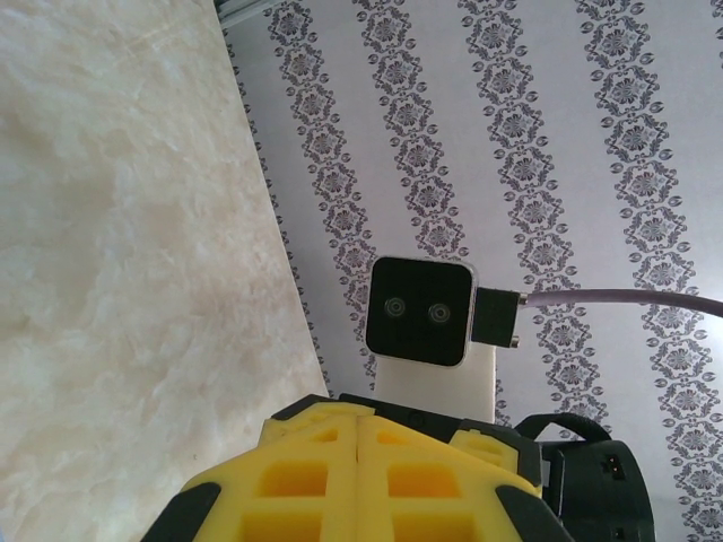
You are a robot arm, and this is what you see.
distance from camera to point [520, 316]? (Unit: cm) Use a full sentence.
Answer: Point [520, 316] appears at a camera distance of 63.7cm.
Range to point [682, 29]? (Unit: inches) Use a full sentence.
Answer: Point [682, 29] sits 20.6in from the camera.
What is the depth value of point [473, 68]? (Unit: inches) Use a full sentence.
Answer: The camera sees point [473, 68] at a depth of 23.4in.
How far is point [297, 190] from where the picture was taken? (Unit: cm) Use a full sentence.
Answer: Point [297, 190] lies at roughly 69.6cm from the camera.
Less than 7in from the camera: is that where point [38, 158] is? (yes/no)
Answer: no
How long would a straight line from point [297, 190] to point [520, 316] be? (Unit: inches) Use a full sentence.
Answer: The real-world distance between point [297, 190] and point [520, 316] is approximately 15.1in.
